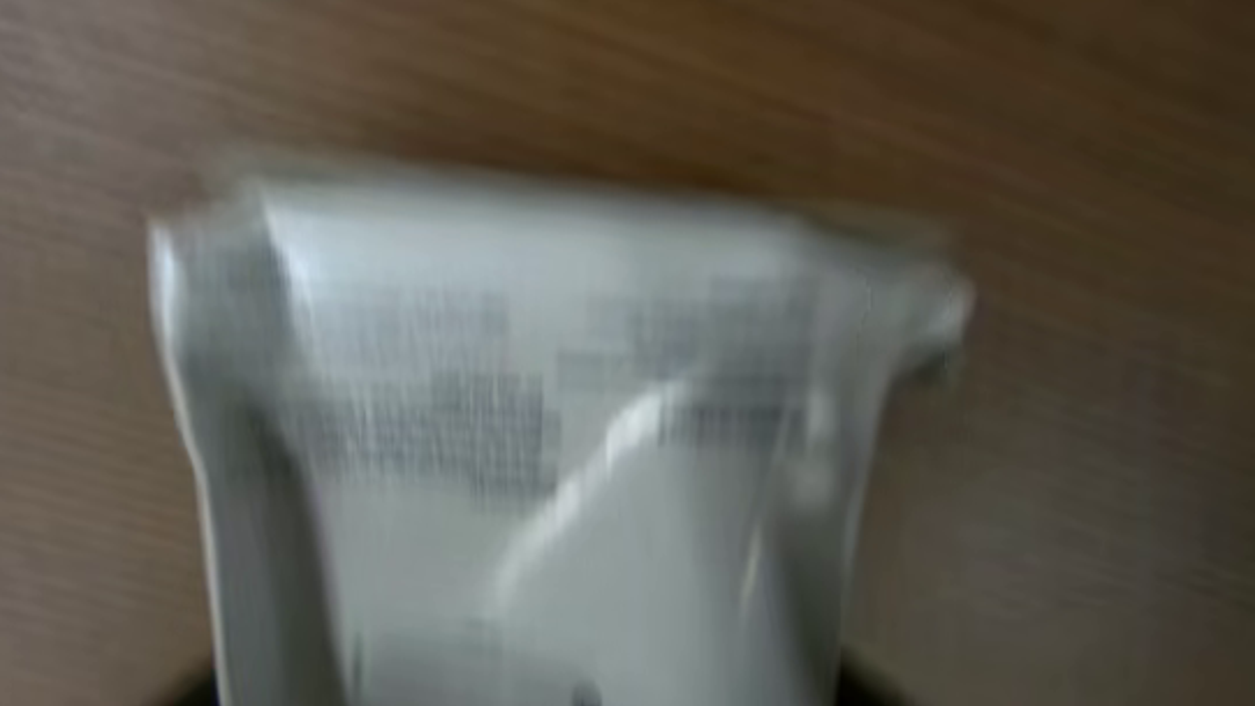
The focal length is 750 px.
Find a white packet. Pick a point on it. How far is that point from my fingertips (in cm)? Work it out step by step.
Where the fingertips would meet: at (535, 655), depth ~ 9.5 cm
White packet: at (531, 385), depth ~ 7.8 cm
Forward = object depth - fingertip depth = 7.8 - 9.5 = -1.7 cm
Right of the fingertips ~ 0.0 cm
Down from the fingertips ~ -3.4 cm
Straight-line distance = sqrt(forward**2 + right**2 + down**2) = sqrt((-1.7)**2 + 0.0**2 + (-3.4)**2) = 3.8 cm
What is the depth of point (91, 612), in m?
0.097
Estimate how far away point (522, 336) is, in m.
0.079
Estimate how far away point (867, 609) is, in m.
0.102
